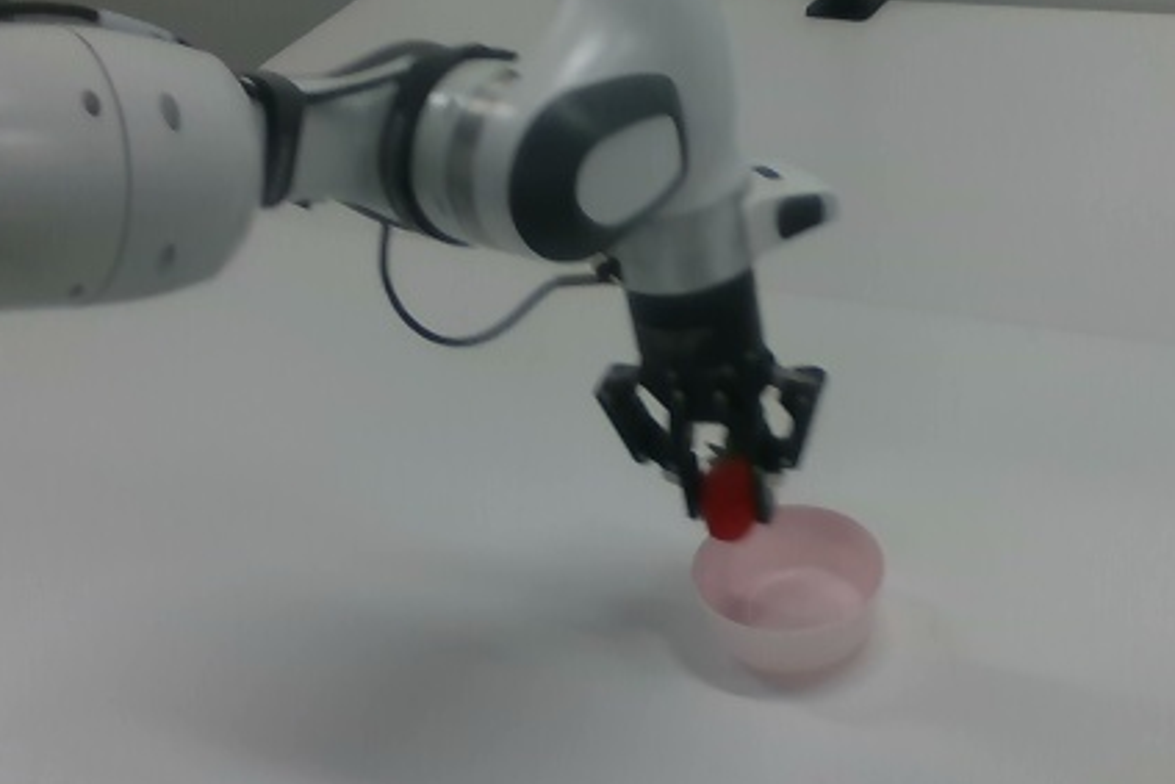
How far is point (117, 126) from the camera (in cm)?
61.7
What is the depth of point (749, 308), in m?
0.937
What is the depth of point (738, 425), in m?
0.970
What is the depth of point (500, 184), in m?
0.792
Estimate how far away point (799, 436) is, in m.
0.966
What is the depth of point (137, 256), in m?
0.633
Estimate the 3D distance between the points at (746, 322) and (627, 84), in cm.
17.9
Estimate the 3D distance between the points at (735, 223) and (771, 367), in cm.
10.5
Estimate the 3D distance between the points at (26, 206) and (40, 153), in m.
0.019
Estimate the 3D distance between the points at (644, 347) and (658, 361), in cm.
1.1
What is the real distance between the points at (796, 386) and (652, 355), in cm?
8.5
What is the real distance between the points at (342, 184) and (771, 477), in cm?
31.5
